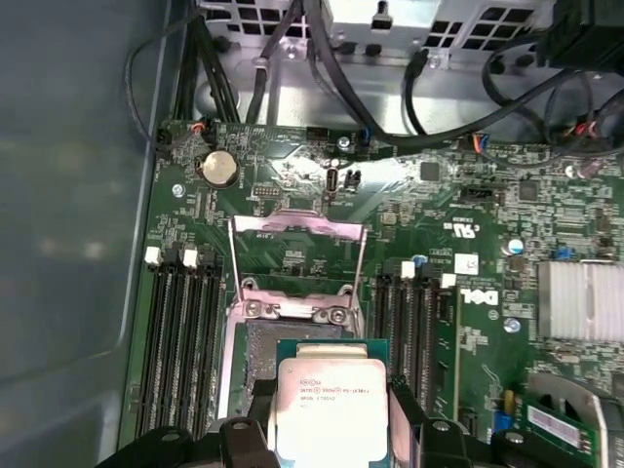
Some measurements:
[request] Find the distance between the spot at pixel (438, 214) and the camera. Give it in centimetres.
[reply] Around 22.4cm.
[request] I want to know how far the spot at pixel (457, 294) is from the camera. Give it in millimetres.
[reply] Around 187mm.
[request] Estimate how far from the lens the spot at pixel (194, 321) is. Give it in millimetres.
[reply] The depth is 212mm.
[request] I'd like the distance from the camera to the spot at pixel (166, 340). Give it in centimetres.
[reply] About 21.1cm.
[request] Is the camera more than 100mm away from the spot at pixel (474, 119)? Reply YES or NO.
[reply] YES
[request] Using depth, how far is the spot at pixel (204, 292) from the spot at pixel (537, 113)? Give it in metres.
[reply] They're about 0.222m apart.
